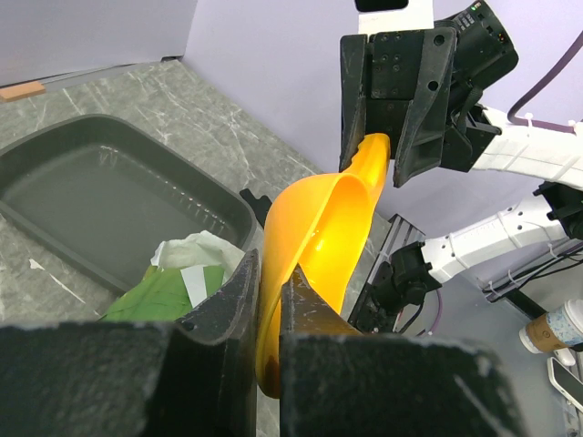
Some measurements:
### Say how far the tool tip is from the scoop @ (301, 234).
About 2.3 centimeters

